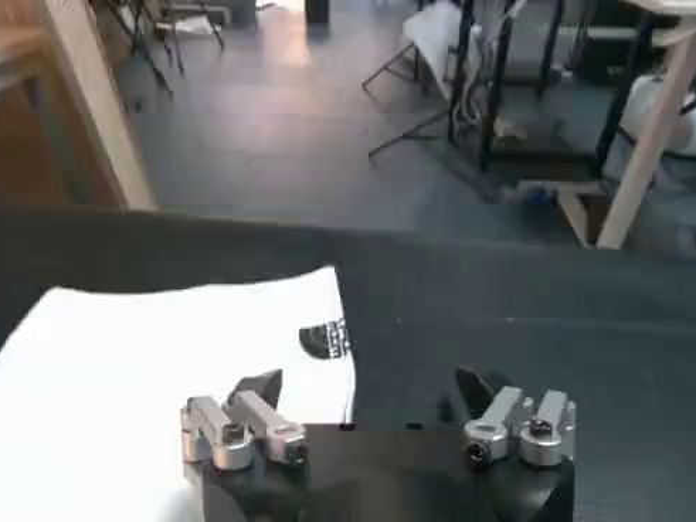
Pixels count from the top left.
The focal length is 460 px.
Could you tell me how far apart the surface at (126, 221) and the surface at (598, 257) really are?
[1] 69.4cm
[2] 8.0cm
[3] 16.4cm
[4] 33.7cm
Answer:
4
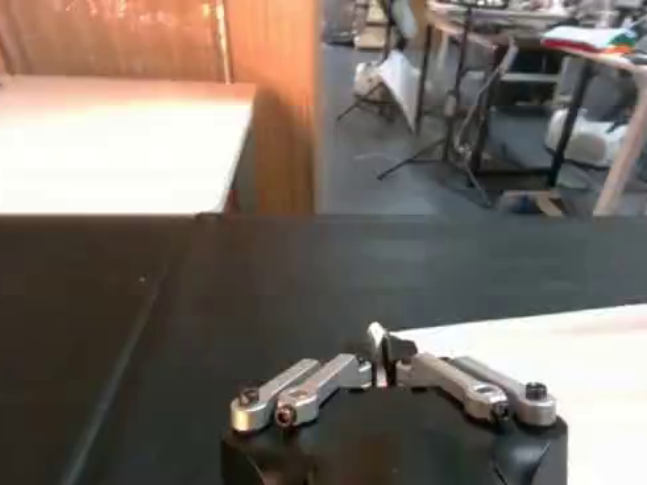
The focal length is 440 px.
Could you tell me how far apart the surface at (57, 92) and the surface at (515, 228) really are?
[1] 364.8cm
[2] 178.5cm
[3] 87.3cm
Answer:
3
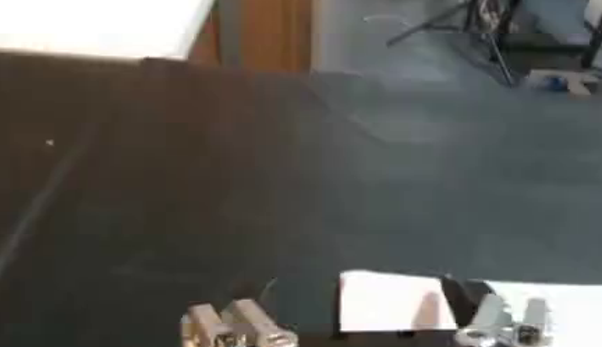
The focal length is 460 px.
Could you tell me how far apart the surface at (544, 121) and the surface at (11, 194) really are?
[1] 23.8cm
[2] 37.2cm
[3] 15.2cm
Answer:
2
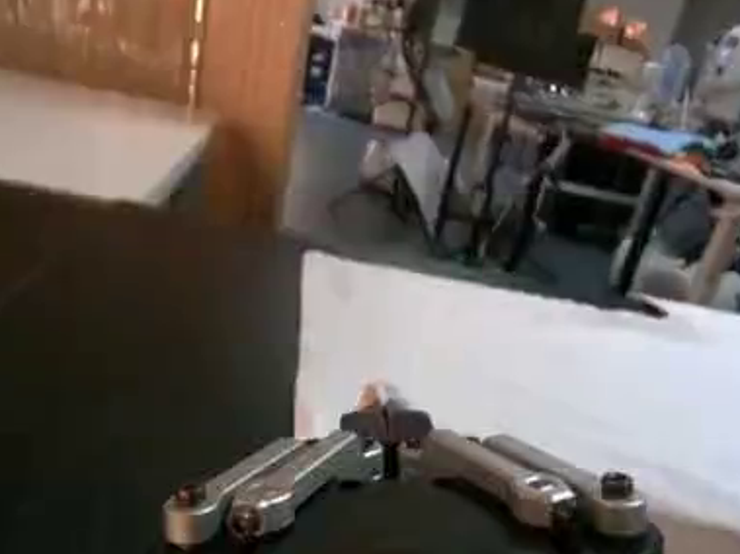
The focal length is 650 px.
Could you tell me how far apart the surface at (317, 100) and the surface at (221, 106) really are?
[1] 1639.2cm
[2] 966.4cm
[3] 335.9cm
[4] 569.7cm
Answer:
4
